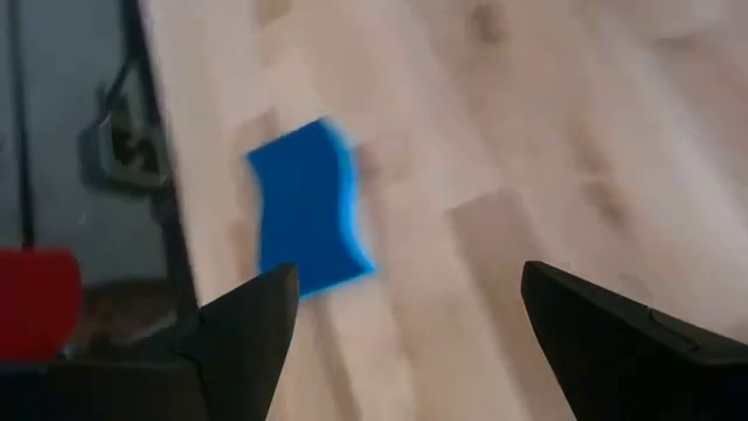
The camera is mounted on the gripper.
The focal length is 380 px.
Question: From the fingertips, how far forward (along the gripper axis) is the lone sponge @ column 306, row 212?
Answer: 12.7 centimeters

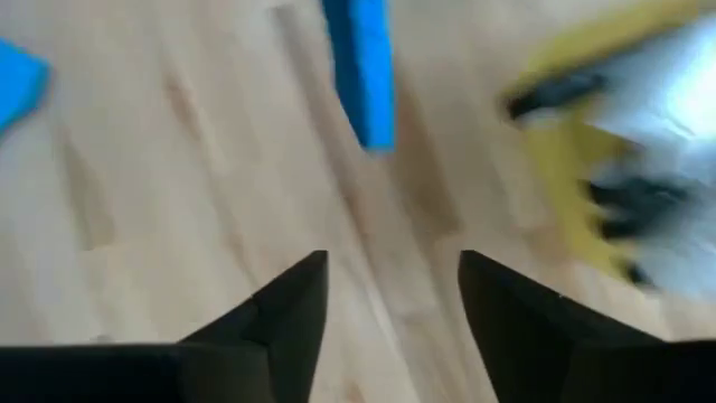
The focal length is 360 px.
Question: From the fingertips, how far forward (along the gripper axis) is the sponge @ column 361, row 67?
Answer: 4.2 centimeters

